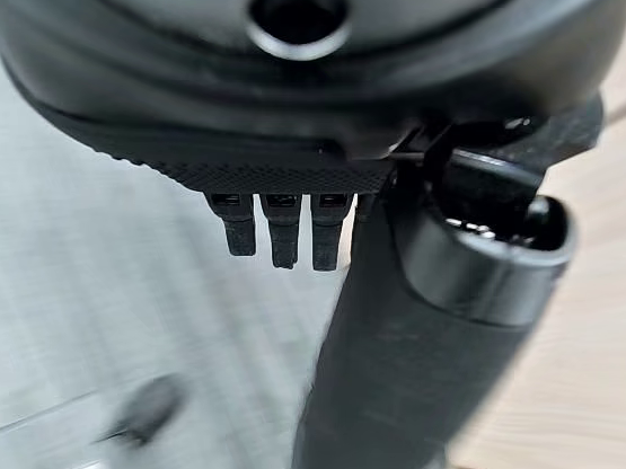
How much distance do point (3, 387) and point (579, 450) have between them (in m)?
0.828

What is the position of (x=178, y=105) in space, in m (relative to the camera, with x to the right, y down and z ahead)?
(-0.021, -0.020, 0.056)

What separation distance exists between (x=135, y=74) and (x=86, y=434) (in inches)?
25.68

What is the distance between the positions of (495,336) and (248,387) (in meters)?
0.625

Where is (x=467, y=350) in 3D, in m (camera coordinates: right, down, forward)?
(0.028, 0.021, 0.062)

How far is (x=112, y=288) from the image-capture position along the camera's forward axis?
1.925 ft

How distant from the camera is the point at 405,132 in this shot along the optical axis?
6.0 cm

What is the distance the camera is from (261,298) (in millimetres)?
664

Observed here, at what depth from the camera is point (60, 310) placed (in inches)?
21.80

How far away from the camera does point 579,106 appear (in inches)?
2.43

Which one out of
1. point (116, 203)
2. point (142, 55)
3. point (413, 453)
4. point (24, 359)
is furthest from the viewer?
point (116, 203)

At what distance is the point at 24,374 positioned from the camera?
0.512m

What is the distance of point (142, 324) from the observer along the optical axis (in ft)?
1.919

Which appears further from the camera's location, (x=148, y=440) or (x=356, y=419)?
(x=148, y=440)

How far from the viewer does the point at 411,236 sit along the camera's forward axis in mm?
59

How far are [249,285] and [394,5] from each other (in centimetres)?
64.6

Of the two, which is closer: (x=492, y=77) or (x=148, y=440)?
(x=492, y=77)

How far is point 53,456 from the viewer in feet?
1.610

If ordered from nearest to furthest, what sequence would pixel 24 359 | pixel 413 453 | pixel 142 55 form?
1. pixel 142 55
2. pixel 413 453
3. pixel 24 359

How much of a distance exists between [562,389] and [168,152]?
56.9 cm

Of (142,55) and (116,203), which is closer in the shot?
(142,55)

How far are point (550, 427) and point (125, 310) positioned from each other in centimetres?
68.8

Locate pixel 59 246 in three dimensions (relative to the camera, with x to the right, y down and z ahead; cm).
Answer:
(-42.7, 2.1, 58.1)
